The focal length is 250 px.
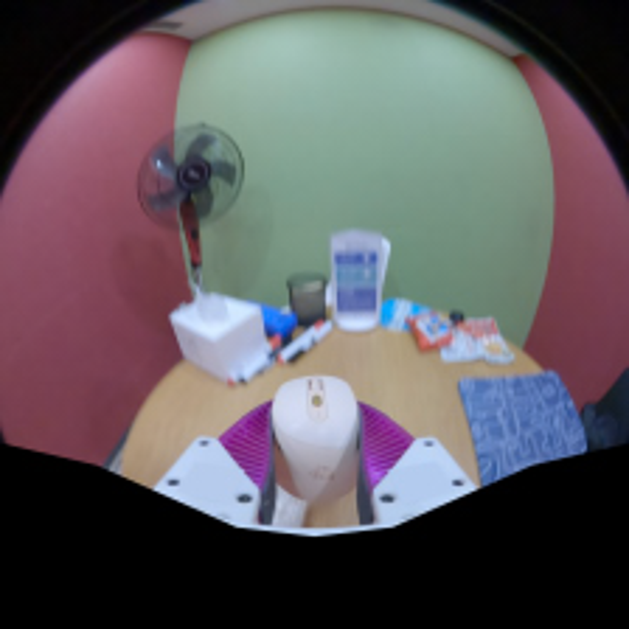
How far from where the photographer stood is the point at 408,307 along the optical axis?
0.617 m

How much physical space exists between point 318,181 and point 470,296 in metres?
1.074

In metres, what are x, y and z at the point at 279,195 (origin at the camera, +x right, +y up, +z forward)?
(-0.185, 0.616, 1.165)

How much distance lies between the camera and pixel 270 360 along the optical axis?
0.435m

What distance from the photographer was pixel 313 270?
1.344m

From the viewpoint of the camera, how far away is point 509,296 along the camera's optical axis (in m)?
1.187

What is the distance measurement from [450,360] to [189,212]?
1.025 metres

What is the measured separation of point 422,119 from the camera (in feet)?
2.731

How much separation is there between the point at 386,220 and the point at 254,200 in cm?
70.1

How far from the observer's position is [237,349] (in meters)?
0.398

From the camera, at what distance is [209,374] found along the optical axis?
0.415 metres

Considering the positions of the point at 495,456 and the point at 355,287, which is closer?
the point at 495,456

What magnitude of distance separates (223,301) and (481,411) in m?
0.463

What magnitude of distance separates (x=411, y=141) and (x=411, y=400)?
3.868 ft

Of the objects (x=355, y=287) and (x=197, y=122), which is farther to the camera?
(x=197, y=122)

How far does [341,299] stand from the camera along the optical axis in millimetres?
516

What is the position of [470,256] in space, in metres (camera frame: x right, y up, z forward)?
(0.864, 0.316, 1.143)

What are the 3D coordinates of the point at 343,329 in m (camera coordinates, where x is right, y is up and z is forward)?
(0.064, -0.036, 0.539)

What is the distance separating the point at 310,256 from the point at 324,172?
0.460 meters

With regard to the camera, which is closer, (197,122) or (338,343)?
(338,343)

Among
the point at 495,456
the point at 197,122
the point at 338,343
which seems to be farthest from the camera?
the point at 197,122

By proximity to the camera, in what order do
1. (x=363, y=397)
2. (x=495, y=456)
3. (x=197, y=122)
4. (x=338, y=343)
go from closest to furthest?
(x=495, y=456) → (x=363, y=397) → (x=338, y=343) → (x=197, y=122)

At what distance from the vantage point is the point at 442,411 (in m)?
0.319
